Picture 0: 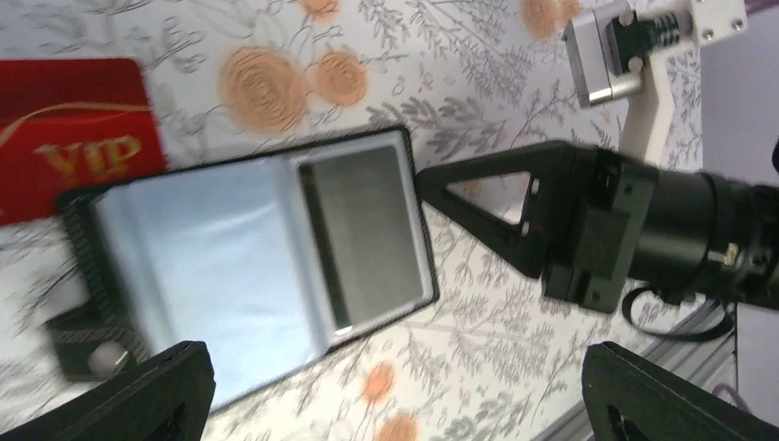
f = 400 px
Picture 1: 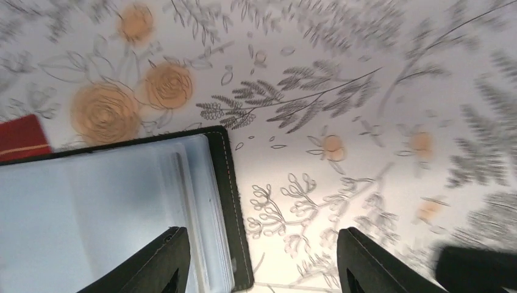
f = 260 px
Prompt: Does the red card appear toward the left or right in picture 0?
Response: Left

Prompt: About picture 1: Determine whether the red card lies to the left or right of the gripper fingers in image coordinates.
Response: Left

